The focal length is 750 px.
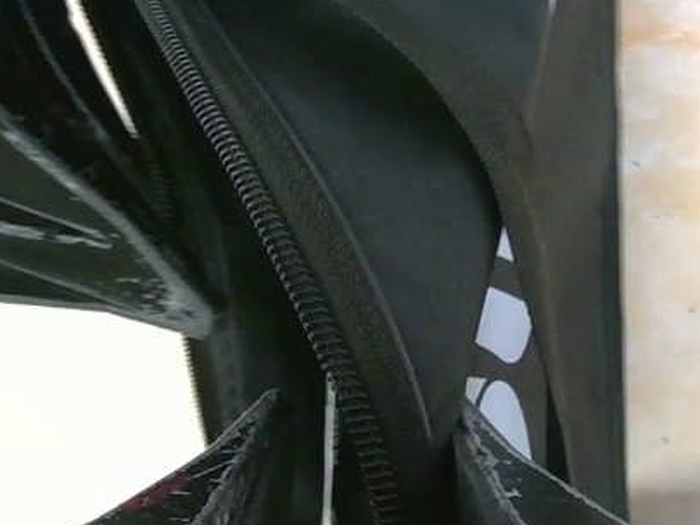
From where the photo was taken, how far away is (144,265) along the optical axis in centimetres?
18.8

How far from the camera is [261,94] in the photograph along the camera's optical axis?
13.3 cm

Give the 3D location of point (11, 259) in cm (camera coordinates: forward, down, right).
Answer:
(19.1, 0.0, -8.5)

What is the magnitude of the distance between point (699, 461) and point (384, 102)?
0.741ft

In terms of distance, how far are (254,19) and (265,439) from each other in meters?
0.08

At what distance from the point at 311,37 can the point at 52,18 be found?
0.199ft

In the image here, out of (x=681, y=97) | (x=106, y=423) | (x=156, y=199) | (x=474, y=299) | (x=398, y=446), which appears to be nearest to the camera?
(x=398, y=446)

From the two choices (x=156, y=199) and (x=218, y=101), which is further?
(x=156, y=199)

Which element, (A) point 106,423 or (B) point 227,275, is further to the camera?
(A) point 106,423

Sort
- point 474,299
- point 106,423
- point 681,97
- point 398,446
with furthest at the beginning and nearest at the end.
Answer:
point 106,423
point 681,97
point 474,299
point 398,446

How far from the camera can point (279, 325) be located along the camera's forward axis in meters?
0.19

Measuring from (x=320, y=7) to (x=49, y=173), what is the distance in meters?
0.07

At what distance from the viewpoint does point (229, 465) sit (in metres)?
0.10

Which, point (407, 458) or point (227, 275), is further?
point (227, 275)

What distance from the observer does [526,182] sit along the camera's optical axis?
168 millimetres

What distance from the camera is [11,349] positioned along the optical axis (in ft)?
1.32

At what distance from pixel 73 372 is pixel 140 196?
0.24 metres

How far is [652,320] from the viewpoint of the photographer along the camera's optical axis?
0.31 m

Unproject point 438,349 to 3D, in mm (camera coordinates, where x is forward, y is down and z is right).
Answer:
(133, 16, 16)

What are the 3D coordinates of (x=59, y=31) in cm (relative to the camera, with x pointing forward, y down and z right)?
(17.1, -5.1, -6.4)

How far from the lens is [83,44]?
0.583 ft

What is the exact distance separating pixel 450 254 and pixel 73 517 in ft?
1.02

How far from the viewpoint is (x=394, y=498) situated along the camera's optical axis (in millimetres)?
115
